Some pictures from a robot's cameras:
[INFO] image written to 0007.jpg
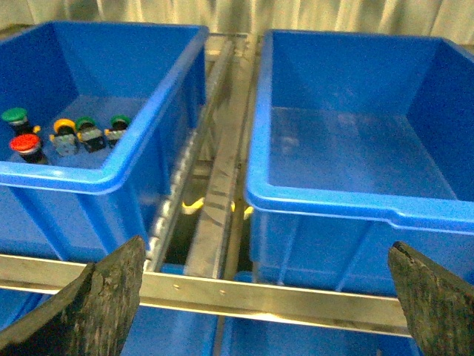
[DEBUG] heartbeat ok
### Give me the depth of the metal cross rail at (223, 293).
about 34.8 centimeters

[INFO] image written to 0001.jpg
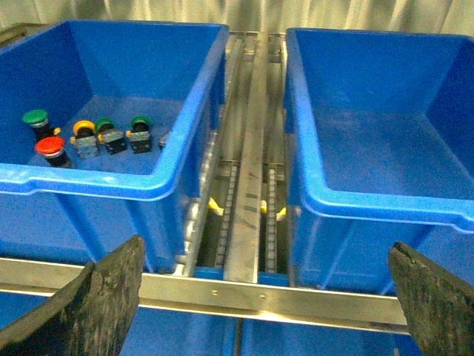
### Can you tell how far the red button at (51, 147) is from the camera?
about 47.7 centimeters

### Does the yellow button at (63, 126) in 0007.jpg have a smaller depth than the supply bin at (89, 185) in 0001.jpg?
no

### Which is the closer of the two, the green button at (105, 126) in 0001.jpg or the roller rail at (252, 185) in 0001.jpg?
the roller rail

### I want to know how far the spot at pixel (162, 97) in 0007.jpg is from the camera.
about 37.4 centimeters

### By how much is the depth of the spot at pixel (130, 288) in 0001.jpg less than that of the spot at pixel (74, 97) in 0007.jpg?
61.7 centimeters

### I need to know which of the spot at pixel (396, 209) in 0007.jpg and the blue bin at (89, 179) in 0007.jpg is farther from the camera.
the blue bin at (89, 179) in 0007.jpg

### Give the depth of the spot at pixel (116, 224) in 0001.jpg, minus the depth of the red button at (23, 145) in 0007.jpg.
-18.2 centimeters

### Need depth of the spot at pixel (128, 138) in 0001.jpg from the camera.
about 57.2 centimeters

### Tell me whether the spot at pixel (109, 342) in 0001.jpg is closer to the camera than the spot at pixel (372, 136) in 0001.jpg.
yes

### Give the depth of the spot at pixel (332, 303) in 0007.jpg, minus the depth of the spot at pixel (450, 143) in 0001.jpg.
-25.4 centimeters

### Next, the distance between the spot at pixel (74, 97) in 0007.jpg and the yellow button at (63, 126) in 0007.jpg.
about 17.8 centimeters

